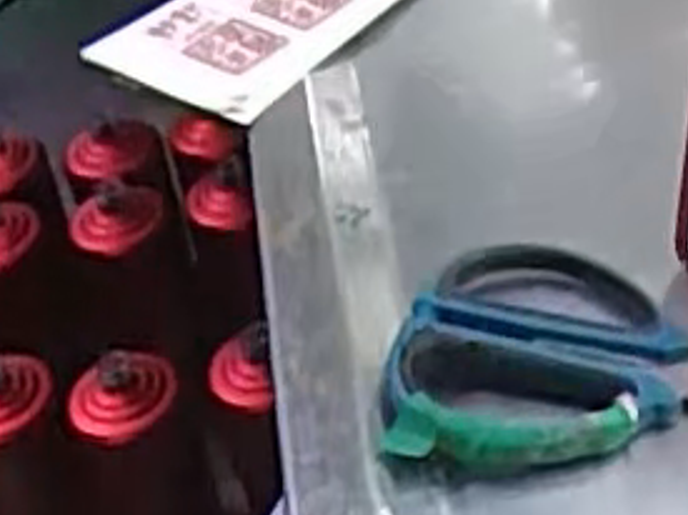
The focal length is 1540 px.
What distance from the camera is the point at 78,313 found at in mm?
1246

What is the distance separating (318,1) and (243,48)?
0.042 metres

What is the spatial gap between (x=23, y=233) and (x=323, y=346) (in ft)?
2.733

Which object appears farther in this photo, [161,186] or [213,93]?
[161,186]

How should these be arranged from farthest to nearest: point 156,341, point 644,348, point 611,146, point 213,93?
point 611,146
point 156,341
point 213,93
point 644,348

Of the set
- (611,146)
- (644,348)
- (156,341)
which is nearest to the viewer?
(644,348)

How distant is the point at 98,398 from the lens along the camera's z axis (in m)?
1.085

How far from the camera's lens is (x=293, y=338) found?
49.4 cm

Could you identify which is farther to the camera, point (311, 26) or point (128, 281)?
point (128, 281)

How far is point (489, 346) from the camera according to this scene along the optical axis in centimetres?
47.4

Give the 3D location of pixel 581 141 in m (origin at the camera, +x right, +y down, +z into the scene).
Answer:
(0.222, -0.108, 1.429)

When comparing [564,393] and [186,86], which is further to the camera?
[186,86]

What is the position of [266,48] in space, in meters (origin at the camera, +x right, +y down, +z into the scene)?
(-0.031, -0.084, 0.622)

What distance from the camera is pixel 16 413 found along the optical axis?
1124 mm

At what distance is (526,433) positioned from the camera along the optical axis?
447mm

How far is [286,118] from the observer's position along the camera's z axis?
594mm

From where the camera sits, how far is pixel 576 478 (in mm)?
446

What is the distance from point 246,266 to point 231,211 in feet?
0.158

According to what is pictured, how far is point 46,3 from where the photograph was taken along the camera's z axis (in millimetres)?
2203

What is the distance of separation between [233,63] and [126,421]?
51.4 centimetres

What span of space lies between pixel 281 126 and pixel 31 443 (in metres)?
0.665

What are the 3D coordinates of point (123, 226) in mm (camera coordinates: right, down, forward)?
(-176, -26, 1268)

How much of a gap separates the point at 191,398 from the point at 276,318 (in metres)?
0.687
